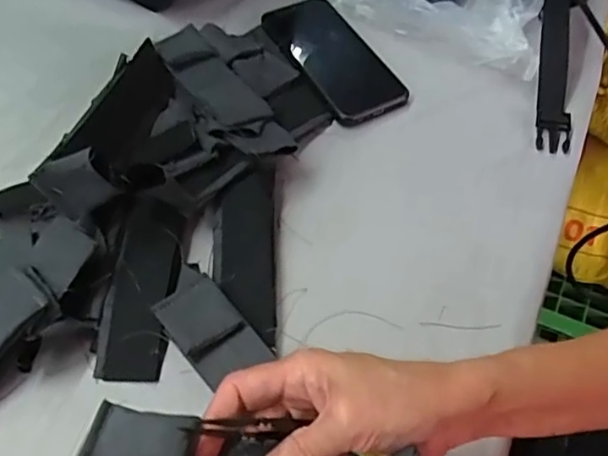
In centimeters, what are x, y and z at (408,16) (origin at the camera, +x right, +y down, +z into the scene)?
(10.4, -21.0, 57.6)

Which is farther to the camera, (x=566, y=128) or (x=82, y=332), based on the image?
(x=566, y=128)

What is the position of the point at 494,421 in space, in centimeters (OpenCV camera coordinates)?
(10.4, 10.5, 31.5)

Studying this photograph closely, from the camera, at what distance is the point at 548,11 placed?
57.0 cm

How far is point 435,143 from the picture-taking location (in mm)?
528

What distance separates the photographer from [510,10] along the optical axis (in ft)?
1.858

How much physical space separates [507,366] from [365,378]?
3.18 inches

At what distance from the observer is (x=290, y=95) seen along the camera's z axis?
0.531 meters

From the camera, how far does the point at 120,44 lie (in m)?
0.587

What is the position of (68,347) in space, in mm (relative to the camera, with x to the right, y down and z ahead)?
(-167, 85, 426)

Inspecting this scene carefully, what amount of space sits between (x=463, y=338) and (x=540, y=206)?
0.146 meters

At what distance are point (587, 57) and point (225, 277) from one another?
408 mm

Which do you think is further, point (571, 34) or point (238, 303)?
point (571, 34)

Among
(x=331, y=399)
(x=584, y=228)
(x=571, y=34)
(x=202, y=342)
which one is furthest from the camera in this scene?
(x=584, y=228)

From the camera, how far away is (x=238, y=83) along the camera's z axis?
0.512 metres

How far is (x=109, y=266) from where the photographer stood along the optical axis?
441mm

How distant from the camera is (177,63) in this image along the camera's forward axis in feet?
1.758

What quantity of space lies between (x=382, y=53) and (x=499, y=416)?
376 mm

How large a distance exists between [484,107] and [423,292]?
0.203 metres

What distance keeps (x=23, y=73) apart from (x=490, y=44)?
1.488ft

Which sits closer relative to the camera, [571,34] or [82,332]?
[82,332]

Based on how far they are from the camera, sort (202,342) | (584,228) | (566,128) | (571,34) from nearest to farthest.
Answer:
1. (202,342)
2. (566,128)
3. (571,34)
4. (584,228)

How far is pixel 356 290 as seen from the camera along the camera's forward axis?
45.1cm
